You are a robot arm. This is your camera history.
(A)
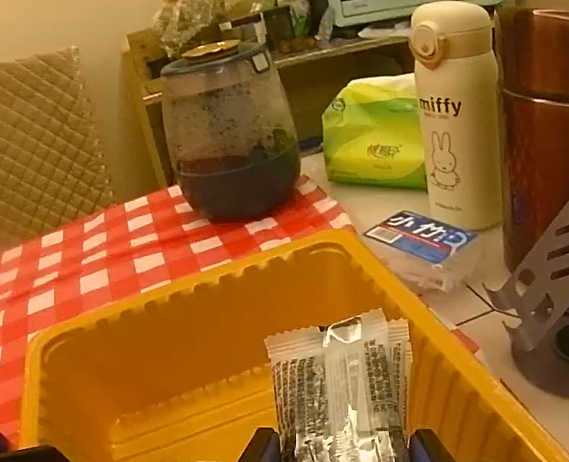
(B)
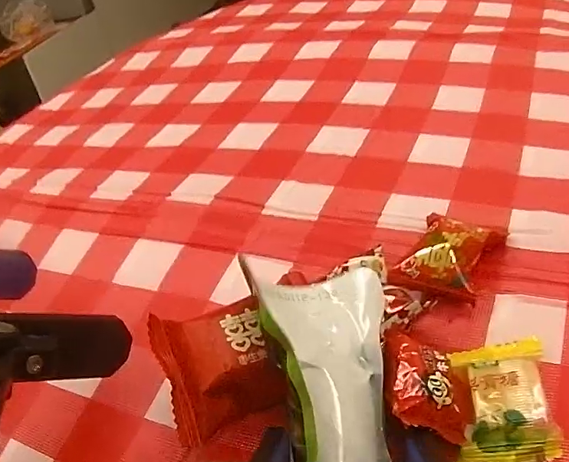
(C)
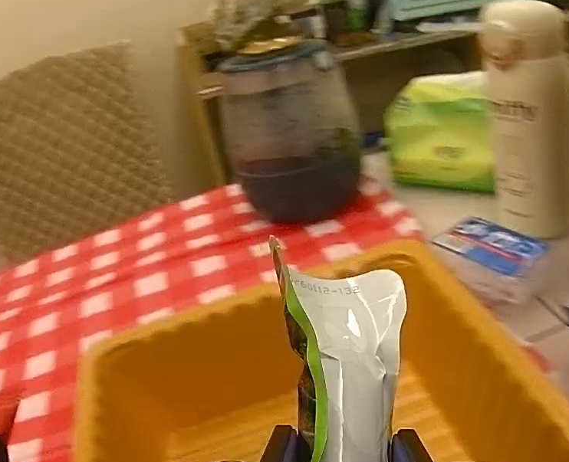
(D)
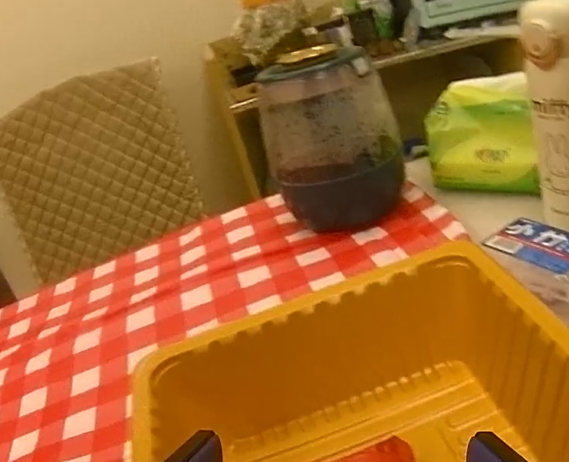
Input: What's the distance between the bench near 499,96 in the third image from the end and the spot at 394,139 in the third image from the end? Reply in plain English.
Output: Looks like 2.9 in.
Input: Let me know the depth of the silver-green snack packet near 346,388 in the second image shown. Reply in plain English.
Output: Somewhere near 5.4 in.
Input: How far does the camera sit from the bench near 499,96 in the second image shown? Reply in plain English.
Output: It's about 12.1 in away.
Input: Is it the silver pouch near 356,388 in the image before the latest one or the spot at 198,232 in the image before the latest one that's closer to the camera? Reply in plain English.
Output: the silver pouch near 356,388 in the image before the latest one
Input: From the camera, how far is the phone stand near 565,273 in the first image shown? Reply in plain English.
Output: About 11.0 in.
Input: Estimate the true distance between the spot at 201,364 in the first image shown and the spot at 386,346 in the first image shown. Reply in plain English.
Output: Best guess: 8.5 in.
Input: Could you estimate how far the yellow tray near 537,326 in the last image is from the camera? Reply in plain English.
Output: About 9.8 in from the camera.
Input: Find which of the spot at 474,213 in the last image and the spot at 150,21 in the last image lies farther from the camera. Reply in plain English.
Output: Farther: the spot at 150,21 in the last image
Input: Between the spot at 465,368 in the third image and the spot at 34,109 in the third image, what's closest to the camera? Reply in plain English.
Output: The spot at 465,368 in the third image is closer to the camera.
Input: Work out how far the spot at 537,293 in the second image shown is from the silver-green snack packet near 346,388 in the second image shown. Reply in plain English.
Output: Around 3.9 in.
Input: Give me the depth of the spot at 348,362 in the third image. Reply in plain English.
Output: Somewhere near 5.5 in.
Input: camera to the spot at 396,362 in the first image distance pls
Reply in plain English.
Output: Roughly 5.9 in.
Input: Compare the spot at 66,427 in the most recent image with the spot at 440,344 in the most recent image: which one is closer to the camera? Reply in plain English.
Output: The spot at 440,344 in the most recent image is the nearer one.
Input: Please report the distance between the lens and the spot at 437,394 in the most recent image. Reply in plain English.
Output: It's roughly 12.4 in from the lens.
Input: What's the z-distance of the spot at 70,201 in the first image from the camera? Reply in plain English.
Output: Close to 46.8 in.
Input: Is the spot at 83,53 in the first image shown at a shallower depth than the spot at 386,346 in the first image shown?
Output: No
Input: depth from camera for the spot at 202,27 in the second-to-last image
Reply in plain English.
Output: Depth: 49.8 in.
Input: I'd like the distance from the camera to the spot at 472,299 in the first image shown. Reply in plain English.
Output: About 14.9 in from the camera.
